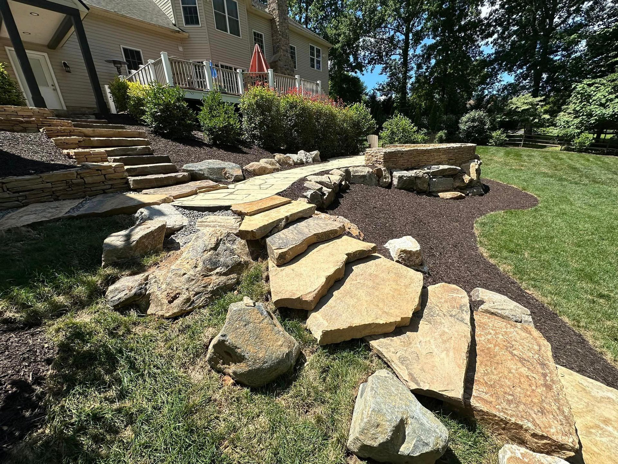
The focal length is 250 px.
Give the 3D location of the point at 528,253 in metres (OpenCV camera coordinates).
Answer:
(3.66, 0.36, 4.10)

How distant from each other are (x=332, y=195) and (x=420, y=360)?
10.1 feet

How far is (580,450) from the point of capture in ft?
4.97

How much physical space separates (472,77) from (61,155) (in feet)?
80.7

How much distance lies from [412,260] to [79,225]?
4018 mm

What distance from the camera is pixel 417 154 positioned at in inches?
255

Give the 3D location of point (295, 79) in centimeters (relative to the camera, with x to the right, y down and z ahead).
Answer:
(-61, -693, 1116)

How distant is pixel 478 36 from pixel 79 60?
25459 millimetres

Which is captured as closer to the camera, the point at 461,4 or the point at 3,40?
the point at 3,40

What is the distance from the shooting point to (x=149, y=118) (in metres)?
6.33

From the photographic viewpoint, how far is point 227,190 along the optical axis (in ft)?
13.9

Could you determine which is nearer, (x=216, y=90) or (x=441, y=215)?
(x=441, y=215)

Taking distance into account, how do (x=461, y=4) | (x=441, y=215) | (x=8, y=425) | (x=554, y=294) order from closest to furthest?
1. (x=8, y=425)
2. (x=554, y=294)
3. (x=441, y=215)
4. (x=461, y=4)

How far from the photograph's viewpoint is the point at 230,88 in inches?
390

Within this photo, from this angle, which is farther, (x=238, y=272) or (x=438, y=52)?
(x=438, y=52)

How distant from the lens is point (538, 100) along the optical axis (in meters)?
14.7

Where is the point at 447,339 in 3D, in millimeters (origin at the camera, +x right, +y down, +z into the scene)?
(1106, 859, 1962)

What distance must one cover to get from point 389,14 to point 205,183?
77.7 feet

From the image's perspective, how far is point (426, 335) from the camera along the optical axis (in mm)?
2012

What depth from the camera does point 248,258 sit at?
2660mm

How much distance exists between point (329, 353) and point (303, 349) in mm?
203

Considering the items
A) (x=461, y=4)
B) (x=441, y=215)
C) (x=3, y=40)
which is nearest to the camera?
(x=441, y=215)

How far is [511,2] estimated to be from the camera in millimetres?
17625
